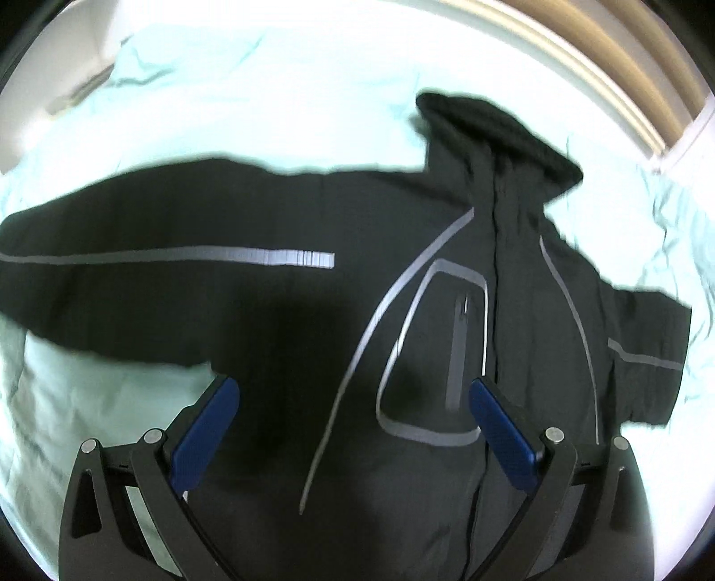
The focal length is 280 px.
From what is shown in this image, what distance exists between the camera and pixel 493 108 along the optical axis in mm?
338

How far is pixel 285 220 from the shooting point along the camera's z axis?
0.236 metres

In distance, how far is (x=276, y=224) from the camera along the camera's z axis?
230 mm

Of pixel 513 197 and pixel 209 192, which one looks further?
pixel 513 197

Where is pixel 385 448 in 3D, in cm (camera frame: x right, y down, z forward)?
(2.2, 11.7, 19.6)

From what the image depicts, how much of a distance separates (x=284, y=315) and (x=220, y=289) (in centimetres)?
5.5

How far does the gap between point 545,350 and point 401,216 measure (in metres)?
0.222

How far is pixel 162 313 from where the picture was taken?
0.181 meters

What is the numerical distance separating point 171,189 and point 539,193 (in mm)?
497

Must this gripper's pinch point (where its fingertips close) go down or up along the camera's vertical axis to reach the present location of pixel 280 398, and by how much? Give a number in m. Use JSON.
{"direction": "down", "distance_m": 0.037}

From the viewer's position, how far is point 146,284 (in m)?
0.182

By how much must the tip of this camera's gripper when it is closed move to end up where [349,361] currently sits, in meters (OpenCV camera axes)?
(-0.008, 0.013, 0.088)

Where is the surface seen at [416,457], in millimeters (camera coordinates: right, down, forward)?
(48, 130, 198)

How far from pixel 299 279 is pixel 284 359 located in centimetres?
6.5

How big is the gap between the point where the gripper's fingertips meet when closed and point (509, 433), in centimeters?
7.4

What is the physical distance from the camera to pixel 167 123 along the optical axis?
0.995 ft

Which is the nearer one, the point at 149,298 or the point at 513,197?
the point at 149,298

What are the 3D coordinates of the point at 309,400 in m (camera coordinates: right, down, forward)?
(-0.037, 0.076, 0.198)

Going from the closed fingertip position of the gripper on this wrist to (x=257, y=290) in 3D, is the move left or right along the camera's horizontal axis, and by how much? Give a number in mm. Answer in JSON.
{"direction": "left", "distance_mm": 79}

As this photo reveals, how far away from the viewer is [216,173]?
0.229 m

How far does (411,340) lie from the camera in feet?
0.772

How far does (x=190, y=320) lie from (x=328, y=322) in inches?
4.41

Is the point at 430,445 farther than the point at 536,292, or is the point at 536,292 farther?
the point at 536,292

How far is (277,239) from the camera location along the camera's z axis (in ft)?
0.737

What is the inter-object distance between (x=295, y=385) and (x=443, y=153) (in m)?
0.358
